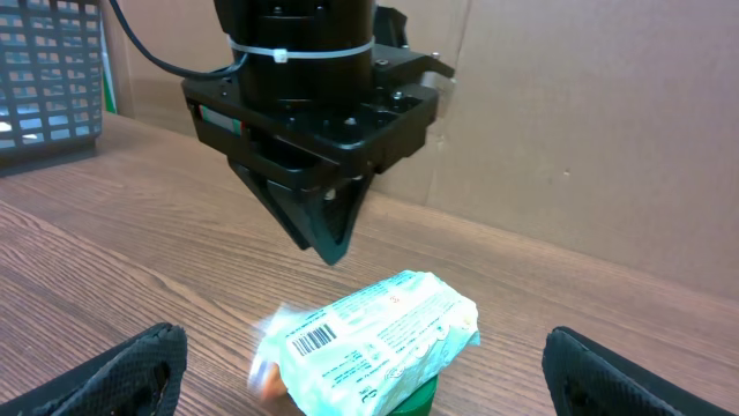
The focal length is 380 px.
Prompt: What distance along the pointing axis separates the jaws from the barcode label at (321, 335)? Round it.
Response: Around 9 centimetres.

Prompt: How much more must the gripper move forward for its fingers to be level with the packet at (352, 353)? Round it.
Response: Around 8 centimetres.

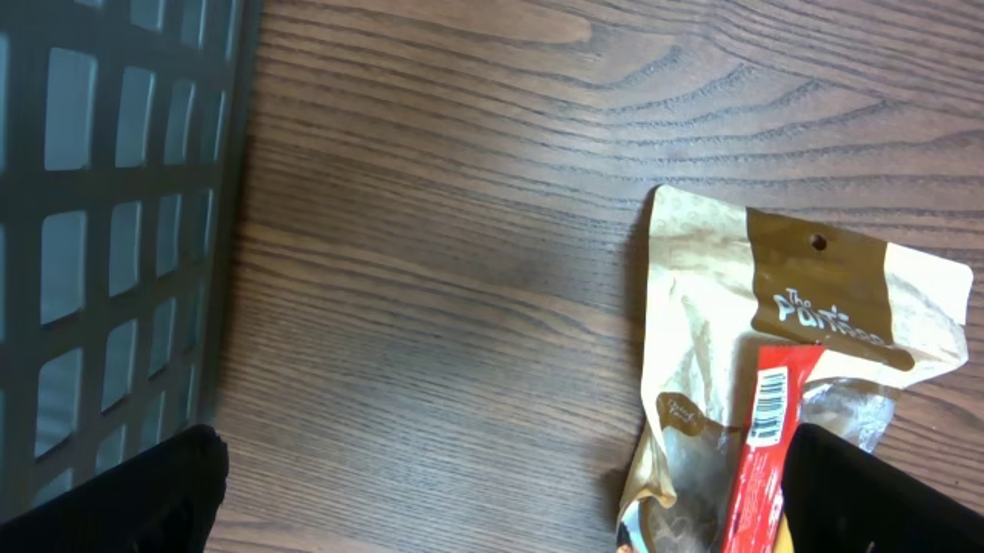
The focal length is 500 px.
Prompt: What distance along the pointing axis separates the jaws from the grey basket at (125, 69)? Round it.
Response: Around 8 centimetres.

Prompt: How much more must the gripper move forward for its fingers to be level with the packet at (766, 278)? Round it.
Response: Around 12 centimetres.

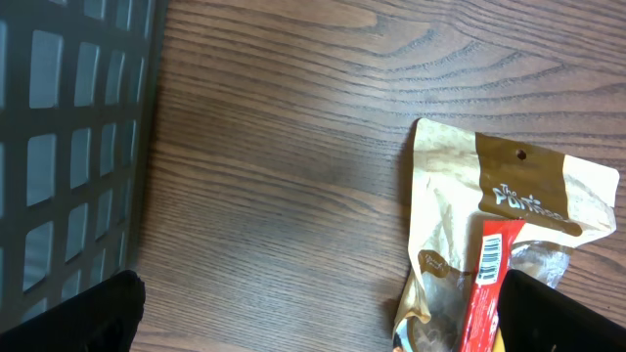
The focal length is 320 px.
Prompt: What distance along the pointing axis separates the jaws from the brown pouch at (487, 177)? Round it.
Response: Around 12 centimetres.

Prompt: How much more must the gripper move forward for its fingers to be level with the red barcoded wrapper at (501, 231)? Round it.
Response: Around 9 centimetres.

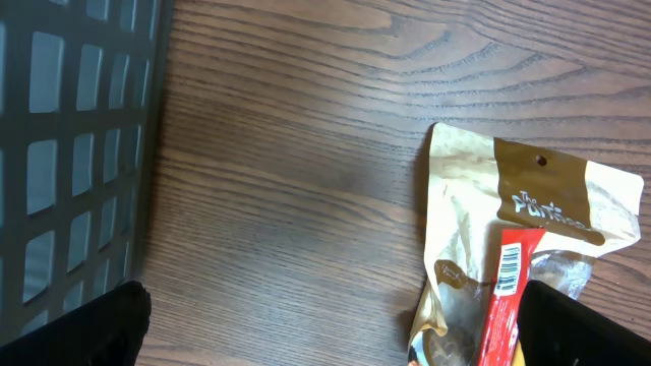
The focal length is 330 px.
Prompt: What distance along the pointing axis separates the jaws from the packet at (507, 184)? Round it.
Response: Around 12 centimetres.

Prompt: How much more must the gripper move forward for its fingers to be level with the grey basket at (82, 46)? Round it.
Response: Around 8 centimetres.

